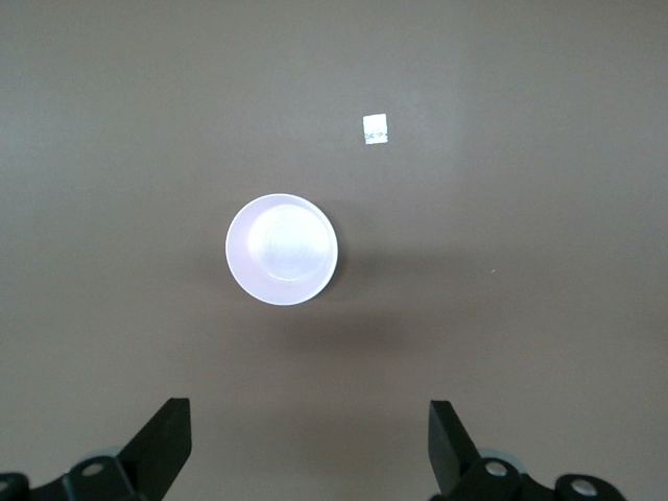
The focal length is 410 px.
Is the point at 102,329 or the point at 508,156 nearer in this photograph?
the point at 508,156

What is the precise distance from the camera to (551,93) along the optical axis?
1.397 feet

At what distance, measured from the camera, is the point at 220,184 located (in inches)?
18.31

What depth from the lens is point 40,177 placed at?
1.559ft

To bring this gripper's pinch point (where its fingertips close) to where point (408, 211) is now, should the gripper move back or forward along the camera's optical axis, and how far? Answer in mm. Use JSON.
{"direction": "forward", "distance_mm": 294}

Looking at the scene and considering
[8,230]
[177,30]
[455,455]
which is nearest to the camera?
[455,455]

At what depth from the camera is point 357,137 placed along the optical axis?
1.464 feet

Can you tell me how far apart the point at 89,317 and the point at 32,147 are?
0.21 m

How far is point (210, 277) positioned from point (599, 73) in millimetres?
484

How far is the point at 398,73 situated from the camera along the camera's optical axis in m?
0.43

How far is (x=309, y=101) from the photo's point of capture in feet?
1.45

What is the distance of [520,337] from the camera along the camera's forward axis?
0.48 metres

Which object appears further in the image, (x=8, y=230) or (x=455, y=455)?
(x=8, y=230)

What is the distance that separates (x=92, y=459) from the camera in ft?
0.35

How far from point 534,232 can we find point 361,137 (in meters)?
0.22

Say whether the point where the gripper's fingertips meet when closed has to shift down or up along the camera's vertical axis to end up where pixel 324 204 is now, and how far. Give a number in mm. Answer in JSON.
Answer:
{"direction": "up", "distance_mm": 120}

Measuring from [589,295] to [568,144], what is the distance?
0.17 m

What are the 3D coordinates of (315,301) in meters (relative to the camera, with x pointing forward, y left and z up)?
(0.485, 0.026, -0.055)

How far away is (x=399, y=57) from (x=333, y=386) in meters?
0.39

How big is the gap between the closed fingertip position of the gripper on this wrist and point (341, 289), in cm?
31.7

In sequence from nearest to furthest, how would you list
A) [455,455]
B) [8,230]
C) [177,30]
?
[455,455], [177,30], [8,230]

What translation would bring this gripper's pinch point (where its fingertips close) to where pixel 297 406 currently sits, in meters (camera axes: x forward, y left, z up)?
(0.347, 0.039, -0.130)

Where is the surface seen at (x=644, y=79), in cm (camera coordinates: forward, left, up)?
(41.8, -32.0, 18.3)

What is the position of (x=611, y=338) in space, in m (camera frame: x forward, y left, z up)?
(0.471, -0.322, -0.098)

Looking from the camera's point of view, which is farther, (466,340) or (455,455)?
(466,340)

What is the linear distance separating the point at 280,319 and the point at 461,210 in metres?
0.25

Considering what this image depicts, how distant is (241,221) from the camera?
0.44 meters
